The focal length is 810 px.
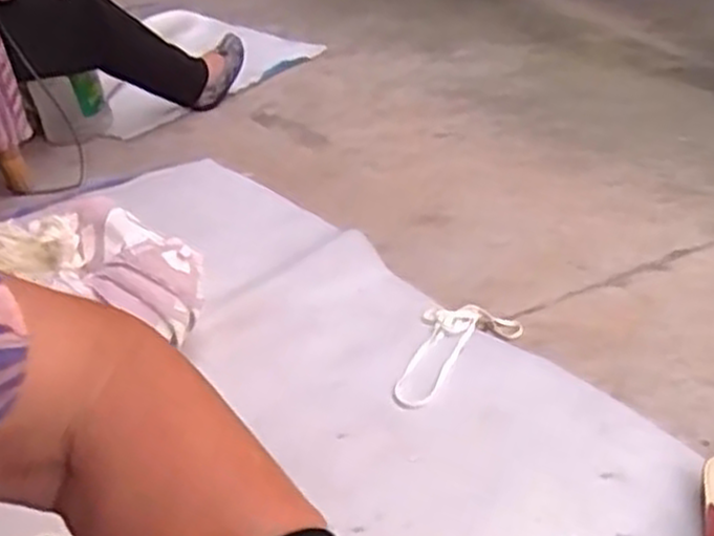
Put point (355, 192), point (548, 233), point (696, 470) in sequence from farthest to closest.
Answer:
point (355, 192) > point (548, 233) > point (696, 470)

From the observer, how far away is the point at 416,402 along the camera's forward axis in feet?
3.59

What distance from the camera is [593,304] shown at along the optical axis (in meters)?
1.23

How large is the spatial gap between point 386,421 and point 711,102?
1.33 metres

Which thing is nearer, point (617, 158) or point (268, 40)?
point (617, 158)

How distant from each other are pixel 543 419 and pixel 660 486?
169 mm

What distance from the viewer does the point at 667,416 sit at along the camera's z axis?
3.278 ft

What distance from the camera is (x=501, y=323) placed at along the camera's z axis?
122.1cm

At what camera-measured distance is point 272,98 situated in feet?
6.59

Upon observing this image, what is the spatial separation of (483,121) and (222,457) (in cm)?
161.6

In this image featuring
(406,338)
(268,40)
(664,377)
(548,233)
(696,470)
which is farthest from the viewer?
(268,40)

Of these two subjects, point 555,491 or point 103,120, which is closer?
point 555,491

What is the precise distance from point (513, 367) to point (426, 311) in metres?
0.19

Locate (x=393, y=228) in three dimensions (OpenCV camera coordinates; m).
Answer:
(0.067, -0.071, 1.438)

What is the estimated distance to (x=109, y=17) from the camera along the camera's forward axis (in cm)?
180.4

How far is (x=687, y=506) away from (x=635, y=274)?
1.609ft

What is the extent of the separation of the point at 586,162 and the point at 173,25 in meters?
1.29

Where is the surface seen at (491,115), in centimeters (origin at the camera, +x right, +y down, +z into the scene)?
(31.3, -35.4, 186.2)

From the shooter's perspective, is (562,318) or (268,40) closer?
(562,318)

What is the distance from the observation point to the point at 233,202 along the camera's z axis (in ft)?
5.42

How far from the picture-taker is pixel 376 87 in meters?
1.98

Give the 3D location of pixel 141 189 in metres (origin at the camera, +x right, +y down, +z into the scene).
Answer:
(-0.434, -0.159, 1.716)

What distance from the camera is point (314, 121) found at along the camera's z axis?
6.243 ft
